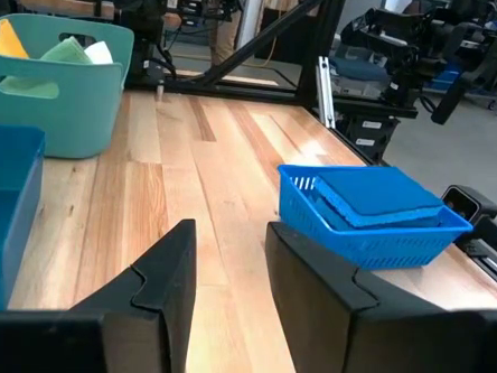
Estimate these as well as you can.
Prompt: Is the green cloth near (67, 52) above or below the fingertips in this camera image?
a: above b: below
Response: a

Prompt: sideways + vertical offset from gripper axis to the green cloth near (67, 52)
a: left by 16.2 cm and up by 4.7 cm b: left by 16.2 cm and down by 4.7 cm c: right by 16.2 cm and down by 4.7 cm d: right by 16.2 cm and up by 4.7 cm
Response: a

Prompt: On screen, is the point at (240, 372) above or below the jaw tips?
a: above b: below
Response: b

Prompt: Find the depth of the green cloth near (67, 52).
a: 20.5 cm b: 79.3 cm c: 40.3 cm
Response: c

